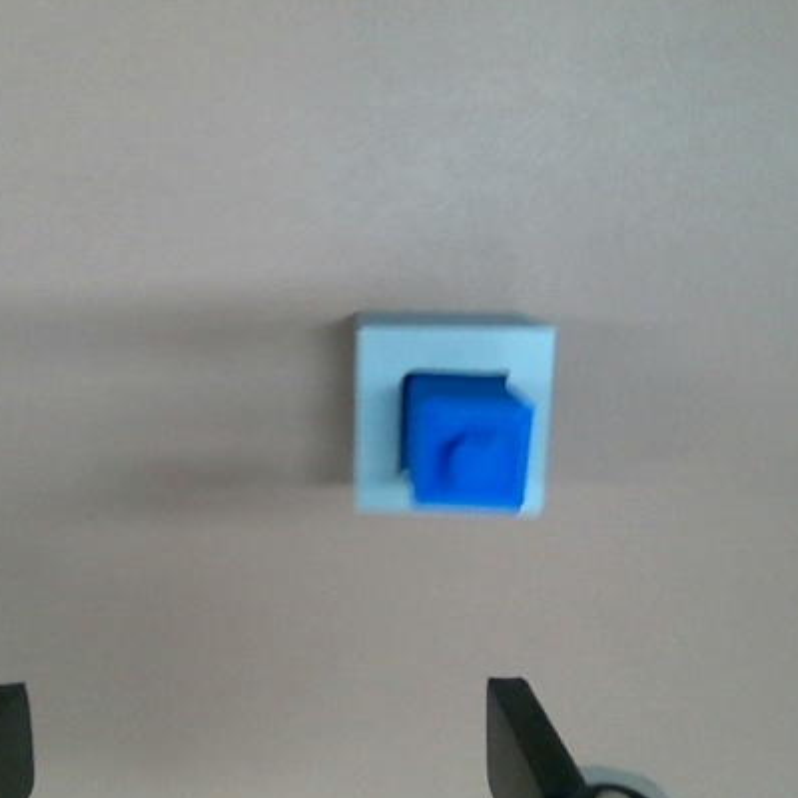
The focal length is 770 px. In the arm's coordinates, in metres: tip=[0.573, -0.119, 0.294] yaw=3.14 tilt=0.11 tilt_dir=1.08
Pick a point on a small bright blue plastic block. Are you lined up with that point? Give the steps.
Small bright blue plastic block: pixel (467, 427)
Where the gripper would land: (324, 388)
Error right in the picture ≈ 0.064 m
Error up in the picture ≈ 0.010 m (measured in the arm's xy plane; from this camera angle, the point appears below the landing spot)
Picture right, in the arm's axes = (cos(yaw), sin(yaw)) = (cos(3.14), sin(3.14)) = (-1.000, 0.002)
Picture up, in the arm's axes = (-sin(yaw), cos(yaw)) = (-0.002, -1.000)
Move = error right · picture right + error up · picture up = 0.064 · (-1.000, 0.002) + 0.010 · (-0.002, -1.000) = (-0.064, -0.010) m
Goal = tip + move = (0.573, -0.119) + (-0.064, -0.010) = (0.509, -0.129) m
Length of the move = √((-0.064)² + (-0.010)²) = 0.065 m
Lined up (within 0.02 m)? 0.065 ≥ 0.02, so no
